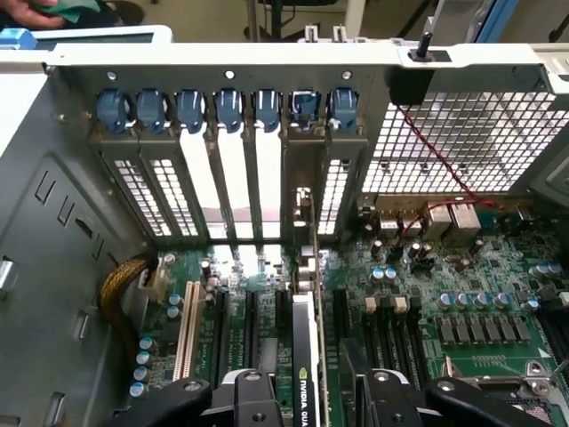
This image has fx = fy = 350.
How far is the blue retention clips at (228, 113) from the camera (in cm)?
17.9
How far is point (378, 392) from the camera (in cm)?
9.8
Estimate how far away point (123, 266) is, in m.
0.188
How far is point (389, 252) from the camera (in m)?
0.263
